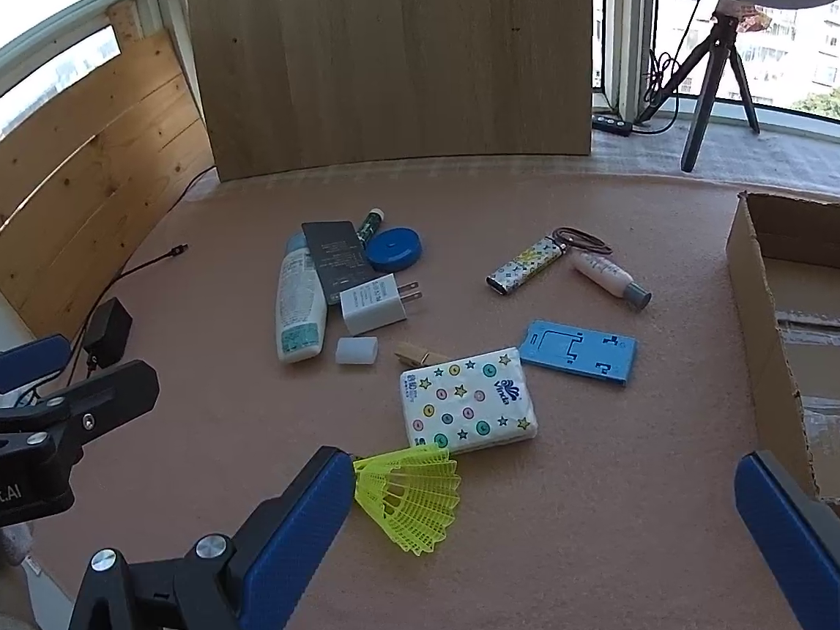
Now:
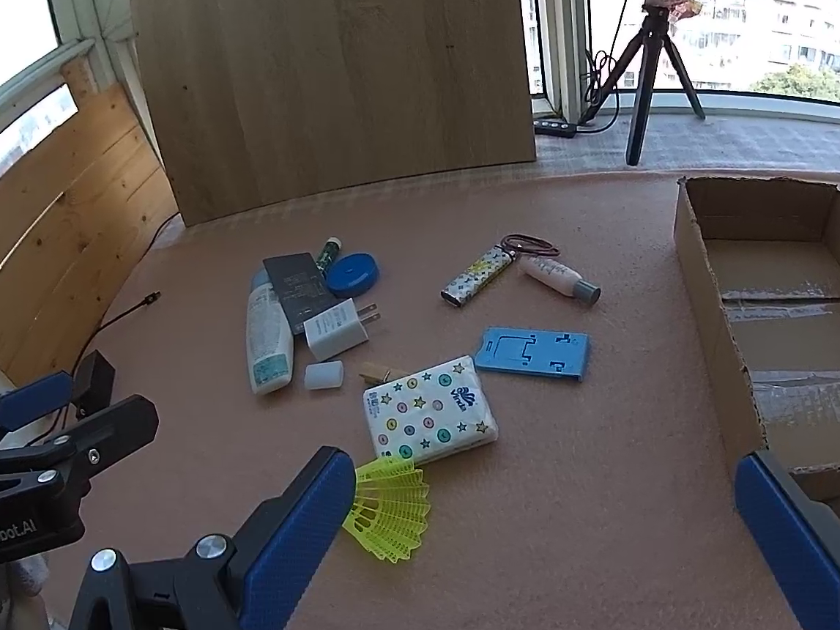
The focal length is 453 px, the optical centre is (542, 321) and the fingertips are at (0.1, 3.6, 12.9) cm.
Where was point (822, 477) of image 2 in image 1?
out of view
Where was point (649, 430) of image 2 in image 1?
[689, 443]
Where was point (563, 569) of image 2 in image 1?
[591, 576]
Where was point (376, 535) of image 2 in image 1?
[400, 524]
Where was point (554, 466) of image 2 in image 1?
[592, 470]
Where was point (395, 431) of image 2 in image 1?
[432, 418]
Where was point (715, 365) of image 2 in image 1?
[761, 385]
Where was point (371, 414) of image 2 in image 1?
[407, 398]
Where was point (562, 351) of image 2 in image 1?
[608, 353]
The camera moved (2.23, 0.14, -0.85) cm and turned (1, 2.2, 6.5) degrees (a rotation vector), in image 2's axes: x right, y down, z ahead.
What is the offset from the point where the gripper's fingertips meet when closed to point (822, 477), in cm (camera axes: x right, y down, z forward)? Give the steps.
Same point in image 1: out of view, so can't triangulate
Estimated depth ≈ 18.6 cm
Right of the camera ≈ 14.0 cm
Down from the camera ≈ 7.8 cm
Offset = (right, down, depth) - fingertips = (14.0, 7.8, 18.6) - (0.1, 3.6, 12.9) = (13.9, 4.2, 5.7) cm
Would the fingertips close on that exact spot? no
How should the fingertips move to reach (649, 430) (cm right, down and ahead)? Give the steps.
Same point in image 1: (689, 443)
Lens distortion: too large to triangulate
Estimated depth ≈ 27.7 cm
Right of the camera ≈ 6.8 cm
Down from the camera ≈ 6.9 cm
Offset = (right, down, depth) - fingertips = (6.8, 6.9, 27.7) - (0.1, 3.6, 12.9) = (6.7, 3.3, 14.8) cm
Would the fingertips close on that exact spot? no
